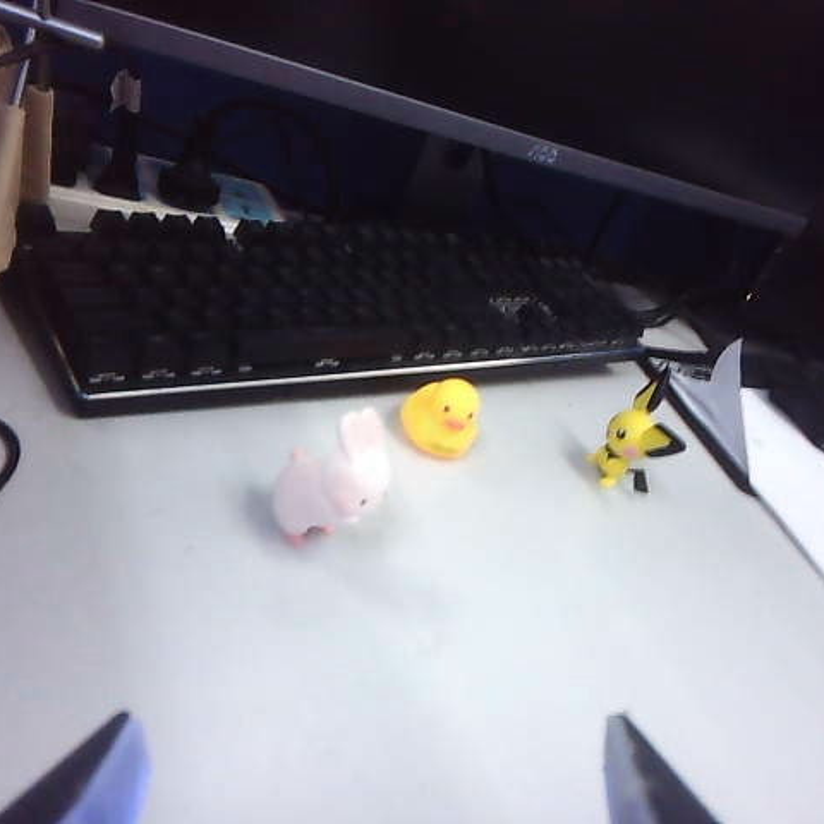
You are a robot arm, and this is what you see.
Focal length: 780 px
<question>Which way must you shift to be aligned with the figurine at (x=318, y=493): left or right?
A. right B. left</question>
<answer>B.</answer>
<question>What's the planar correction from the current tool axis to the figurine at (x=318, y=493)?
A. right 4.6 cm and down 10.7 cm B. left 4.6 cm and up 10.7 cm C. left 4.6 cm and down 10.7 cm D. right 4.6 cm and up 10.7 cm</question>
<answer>C.</answer>
